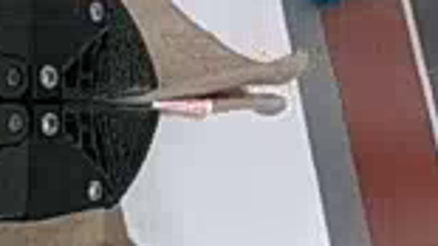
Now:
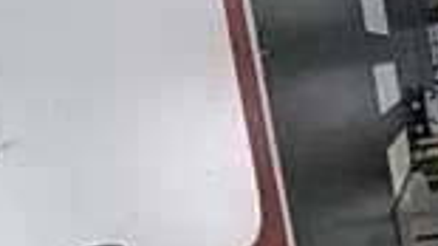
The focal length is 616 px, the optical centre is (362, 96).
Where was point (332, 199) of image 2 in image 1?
out of view
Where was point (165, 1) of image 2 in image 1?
[211, 165]
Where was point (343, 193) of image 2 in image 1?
out of view
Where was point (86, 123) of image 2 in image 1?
out of view
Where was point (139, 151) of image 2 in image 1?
out of view
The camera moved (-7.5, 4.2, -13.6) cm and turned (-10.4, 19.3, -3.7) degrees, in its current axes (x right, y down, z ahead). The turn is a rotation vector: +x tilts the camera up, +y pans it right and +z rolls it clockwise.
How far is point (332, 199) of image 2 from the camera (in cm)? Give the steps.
Match in image 1: out of view, so can't triangulate
Depth by eye ≈ 431.6 cm
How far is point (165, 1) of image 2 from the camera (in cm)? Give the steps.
Match in image 1: (211, 165)
Lens distortion: small
Without the rotation = (211, 165) rotated by (10.4, -19.3, 3.7) degrees = (-40, 35)
Disparity in x = -40 - 165 = -205 px
Pixels from centre = -40 - 362 = -402 px
Depth = (focal length * move right - pixels from centre * move ahead) / disparity = (616 * (-7.5) - (-402) * (-13.6)) / (-205) = (-4620 - 5467.2) / (-205) = -10087.2 / (-205) = 49.2 cm
